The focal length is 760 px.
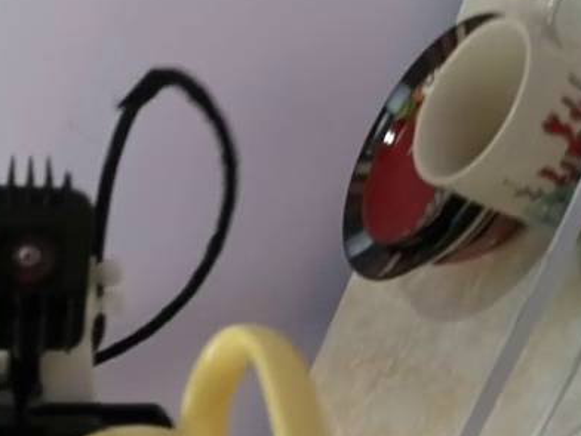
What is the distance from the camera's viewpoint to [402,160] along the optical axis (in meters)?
0.619

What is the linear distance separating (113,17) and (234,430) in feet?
1.431

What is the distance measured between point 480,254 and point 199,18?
0.360m

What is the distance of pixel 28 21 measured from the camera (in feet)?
2.192

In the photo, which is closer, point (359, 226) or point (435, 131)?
point (435, 131)

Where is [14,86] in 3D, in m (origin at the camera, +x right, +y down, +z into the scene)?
(-0.255, -0.123, 0.668)

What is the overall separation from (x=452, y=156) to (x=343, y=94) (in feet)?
1.215

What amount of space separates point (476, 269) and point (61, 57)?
0.418 meters

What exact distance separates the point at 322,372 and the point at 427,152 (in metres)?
0.358

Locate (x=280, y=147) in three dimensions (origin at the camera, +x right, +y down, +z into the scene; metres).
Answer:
(-0.010, -0.071, 0.758)

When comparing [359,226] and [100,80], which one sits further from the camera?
[100,80]

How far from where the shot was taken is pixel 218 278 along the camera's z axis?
29.35 inches

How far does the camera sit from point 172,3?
2.336 feet

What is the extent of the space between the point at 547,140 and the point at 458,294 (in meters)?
0.238

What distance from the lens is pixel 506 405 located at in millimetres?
469

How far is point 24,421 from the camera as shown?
0.217 m

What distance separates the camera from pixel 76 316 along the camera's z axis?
21.6cm

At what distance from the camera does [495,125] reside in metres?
0.432

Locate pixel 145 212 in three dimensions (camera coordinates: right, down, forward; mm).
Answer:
(-138, -5, 716)

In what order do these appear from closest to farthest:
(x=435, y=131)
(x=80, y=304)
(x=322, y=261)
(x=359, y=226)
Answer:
(x=80, y=304) < (x=435, y=131) < (x=359, y=226) < (x=322, y=261)

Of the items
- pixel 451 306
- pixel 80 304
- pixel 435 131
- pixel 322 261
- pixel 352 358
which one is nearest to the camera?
pixel 80 304

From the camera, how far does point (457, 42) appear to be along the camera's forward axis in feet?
1.989

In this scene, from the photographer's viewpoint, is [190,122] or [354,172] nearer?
[354,172]
